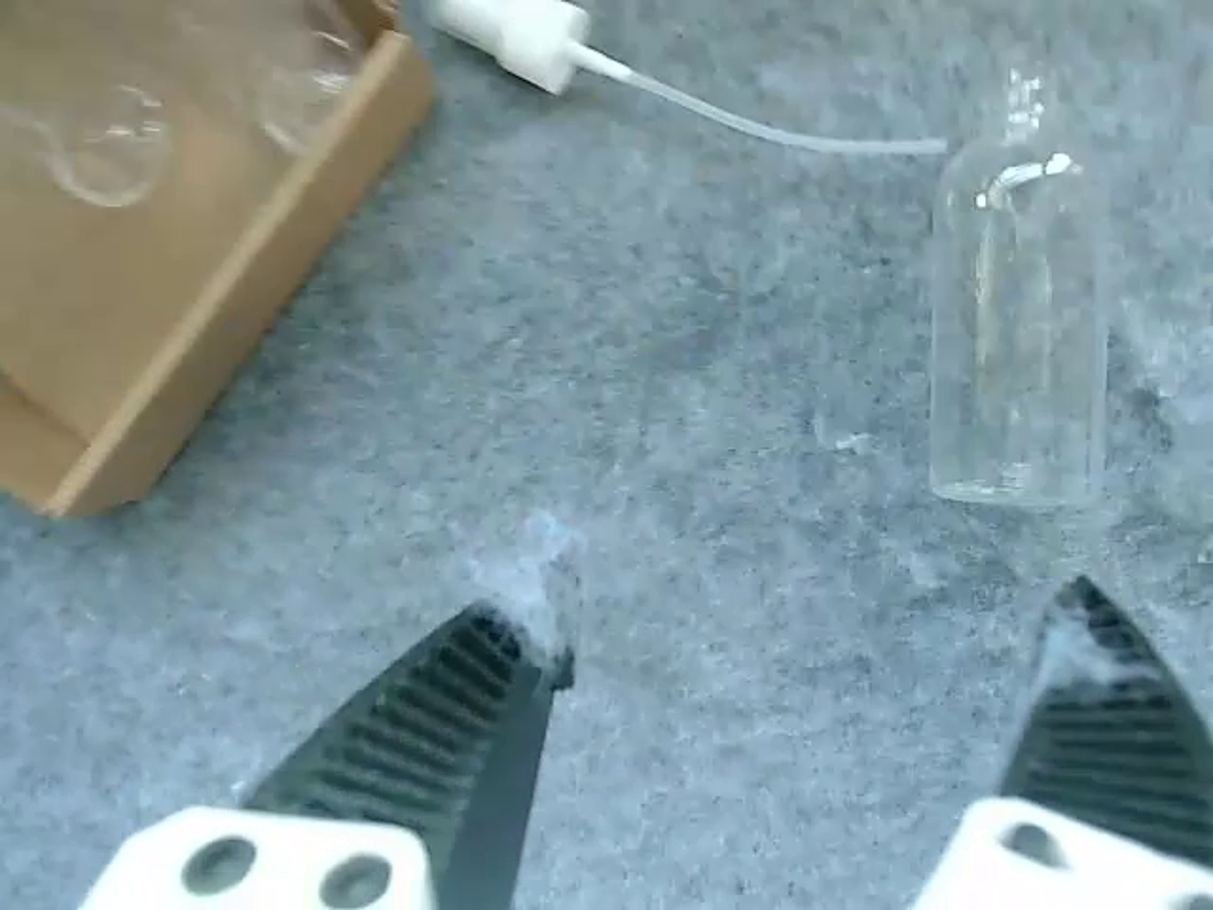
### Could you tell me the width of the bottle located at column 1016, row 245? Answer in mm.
About 47 mm

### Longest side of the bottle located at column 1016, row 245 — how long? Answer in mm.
About 122 mm

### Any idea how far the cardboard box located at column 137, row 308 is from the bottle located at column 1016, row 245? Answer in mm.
About 256 mm

